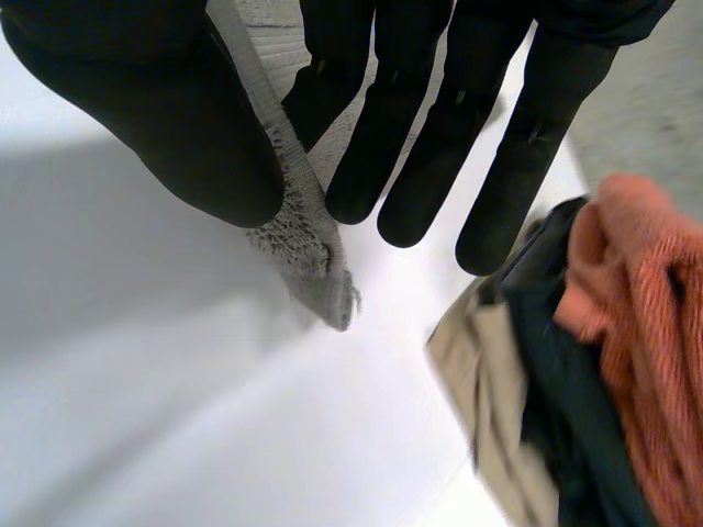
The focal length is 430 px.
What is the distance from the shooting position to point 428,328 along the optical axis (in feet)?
0.904

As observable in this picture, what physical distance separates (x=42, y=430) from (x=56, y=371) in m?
0.018

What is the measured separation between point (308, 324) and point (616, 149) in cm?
53.9

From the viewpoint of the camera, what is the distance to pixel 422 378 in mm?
260

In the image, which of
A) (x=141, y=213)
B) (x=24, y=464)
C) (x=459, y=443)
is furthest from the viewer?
(x=459, y=443)

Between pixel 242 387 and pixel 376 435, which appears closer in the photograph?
pixel 242 387

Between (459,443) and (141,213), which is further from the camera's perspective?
(459,443)

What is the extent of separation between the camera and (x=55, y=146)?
15.0cm

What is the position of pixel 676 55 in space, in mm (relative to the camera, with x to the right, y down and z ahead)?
(376, -234, 491)

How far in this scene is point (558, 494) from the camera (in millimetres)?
289

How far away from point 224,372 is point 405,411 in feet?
0.379

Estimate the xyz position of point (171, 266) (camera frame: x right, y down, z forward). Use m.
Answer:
(-0.069, 0.002, 0.170)

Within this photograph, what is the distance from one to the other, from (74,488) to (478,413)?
22.5cm

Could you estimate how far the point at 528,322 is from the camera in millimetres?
251

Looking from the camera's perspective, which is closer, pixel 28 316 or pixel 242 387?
pixel 28 316

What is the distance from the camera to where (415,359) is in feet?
0.853

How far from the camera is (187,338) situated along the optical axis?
0.170 meters

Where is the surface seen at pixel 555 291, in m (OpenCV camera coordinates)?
(0.113, 0.017, 0.236)

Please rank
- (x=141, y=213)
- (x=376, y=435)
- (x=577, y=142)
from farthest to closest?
(x=577, y=142) → (x=376, y=435) → (x=141, y=213)

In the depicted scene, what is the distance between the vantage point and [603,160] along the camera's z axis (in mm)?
573

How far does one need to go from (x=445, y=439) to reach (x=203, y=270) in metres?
0.179

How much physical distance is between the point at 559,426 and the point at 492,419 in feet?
0.131

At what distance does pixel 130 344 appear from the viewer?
0.155 meters
